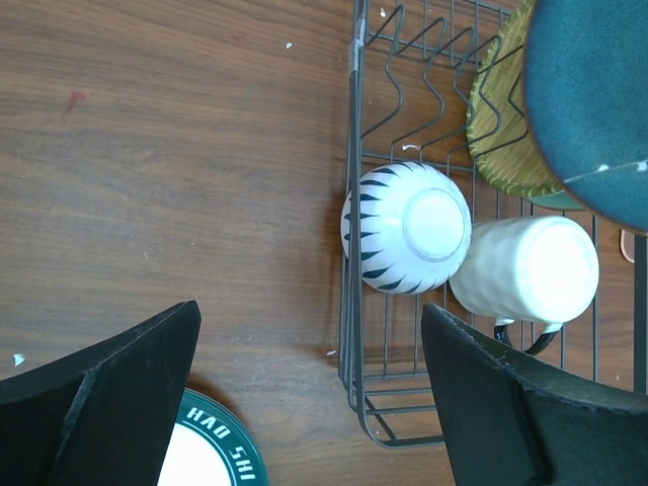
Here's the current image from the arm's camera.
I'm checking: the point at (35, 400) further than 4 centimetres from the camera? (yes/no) Yes.
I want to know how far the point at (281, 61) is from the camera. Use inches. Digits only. 13.5
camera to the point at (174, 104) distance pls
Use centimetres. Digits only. 31.3
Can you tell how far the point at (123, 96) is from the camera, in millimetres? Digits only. 301
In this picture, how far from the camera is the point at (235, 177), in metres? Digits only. 0.326
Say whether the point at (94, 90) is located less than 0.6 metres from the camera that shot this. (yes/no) Yes.
